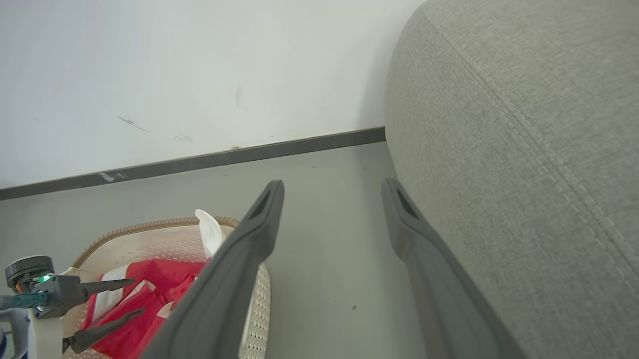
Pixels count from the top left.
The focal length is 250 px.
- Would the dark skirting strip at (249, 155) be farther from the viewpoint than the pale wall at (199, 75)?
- Yes.
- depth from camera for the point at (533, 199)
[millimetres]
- 139mm.
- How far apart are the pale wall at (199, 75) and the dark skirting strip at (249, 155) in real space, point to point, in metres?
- 0.226m.
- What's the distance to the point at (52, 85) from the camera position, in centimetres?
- 45.5cm.
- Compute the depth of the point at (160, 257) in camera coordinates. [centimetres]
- 43.0cm.
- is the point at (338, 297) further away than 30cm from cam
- Yes.
